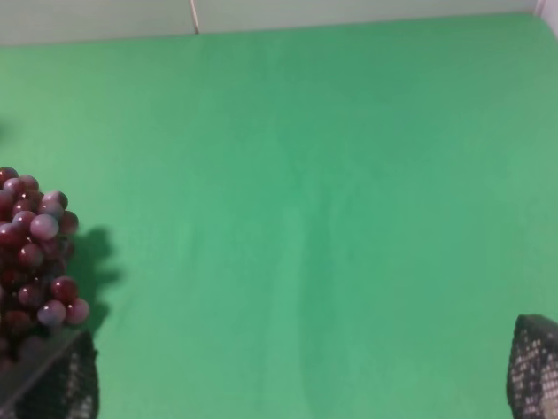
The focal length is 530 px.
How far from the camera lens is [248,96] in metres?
0.556

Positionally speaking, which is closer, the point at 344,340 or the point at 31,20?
the point at 344,340

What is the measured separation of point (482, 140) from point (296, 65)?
214mm

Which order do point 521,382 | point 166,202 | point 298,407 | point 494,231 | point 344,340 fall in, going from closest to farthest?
point 521,382 < point 298,407 < point 344,340 < point 494,231 < point 166,202

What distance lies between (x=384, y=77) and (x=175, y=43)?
0.245 meters

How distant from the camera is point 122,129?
0.532 meters

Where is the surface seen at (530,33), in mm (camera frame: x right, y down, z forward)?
(282, -197, 605)

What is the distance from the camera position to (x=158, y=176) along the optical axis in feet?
1.593

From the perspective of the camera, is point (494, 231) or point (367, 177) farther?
point (367, 177)

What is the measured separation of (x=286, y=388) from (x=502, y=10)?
1.685 ft

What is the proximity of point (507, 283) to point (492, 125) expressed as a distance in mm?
178

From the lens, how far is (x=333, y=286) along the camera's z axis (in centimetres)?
40.0

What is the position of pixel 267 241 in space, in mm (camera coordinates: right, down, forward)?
(-10, 26, 431)

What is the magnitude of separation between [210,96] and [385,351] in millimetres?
323

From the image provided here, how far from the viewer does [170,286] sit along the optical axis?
40.7 cm

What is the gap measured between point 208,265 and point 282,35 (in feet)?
1.075

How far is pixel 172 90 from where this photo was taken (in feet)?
1.867

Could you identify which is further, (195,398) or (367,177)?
(367,177)

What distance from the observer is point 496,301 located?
1.268 ft

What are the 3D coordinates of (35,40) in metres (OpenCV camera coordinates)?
(-0.284, -0.198, 0.631)

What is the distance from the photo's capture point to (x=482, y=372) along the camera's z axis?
1.159ft

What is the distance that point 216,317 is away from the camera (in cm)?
38.8

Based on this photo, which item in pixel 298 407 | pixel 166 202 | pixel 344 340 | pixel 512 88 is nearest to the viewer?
pixel 298 407
